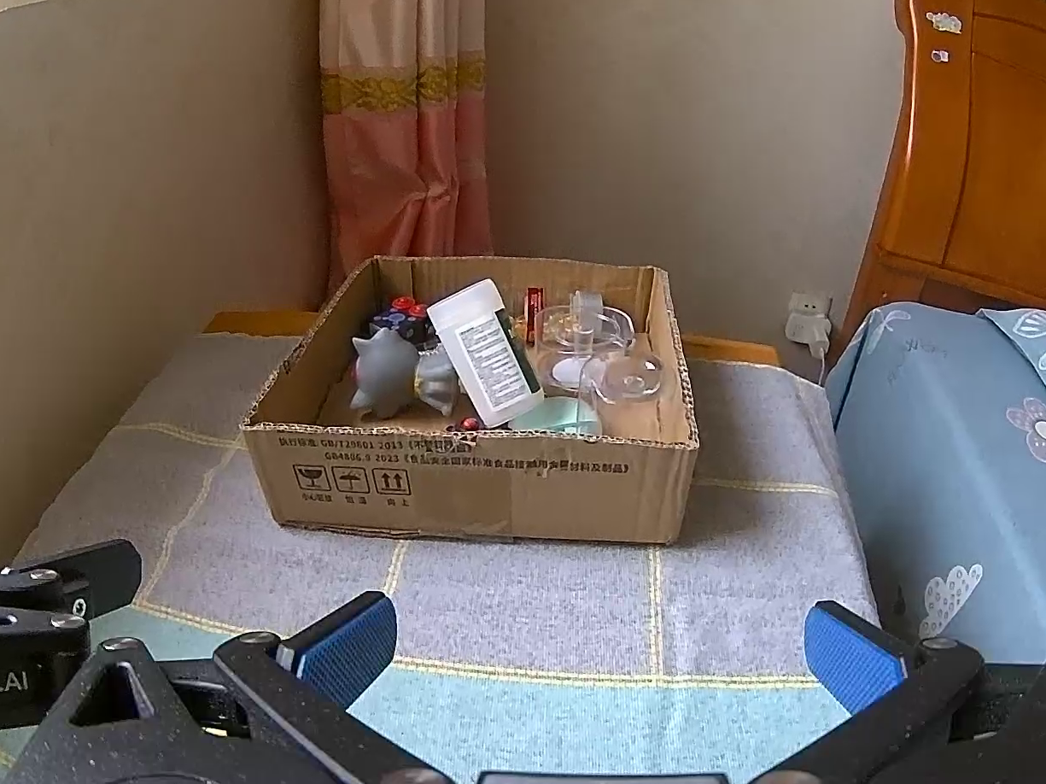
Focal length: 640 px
Question: Hmm, which would you say is smaller in real life, the open cardboard box @ (471, 480) or the white labelled bottle?
A) the open cardboard box B) the white labelled bottle
Answer: B

Question: The direction from the open cardboard box @ (471, 480) to the white labelled bottle in the image: down or up?
A) up B) down
Answer: A

